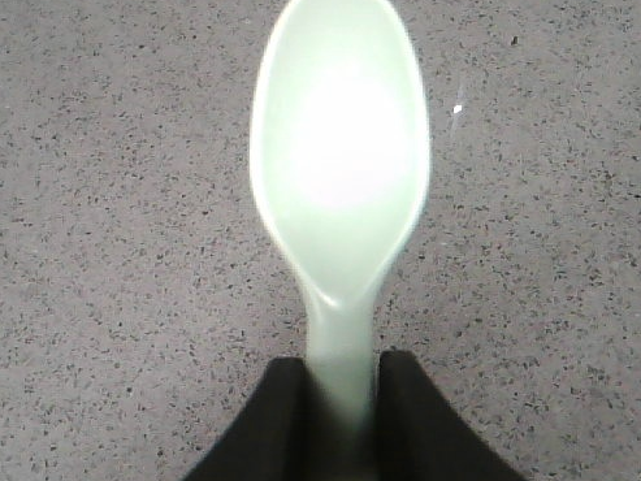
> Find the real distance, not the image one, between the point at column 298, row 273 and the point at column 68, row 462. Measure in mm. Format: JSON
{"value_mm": 231}
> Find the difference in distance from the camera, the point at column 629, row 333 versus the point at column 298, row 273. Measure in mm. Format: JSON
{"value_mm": 172}
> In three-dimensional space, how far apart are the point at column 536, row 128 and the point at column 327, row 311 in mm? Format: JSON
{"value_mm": 259}
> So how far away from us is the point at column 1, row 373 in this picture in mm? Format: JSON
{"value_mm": 319}
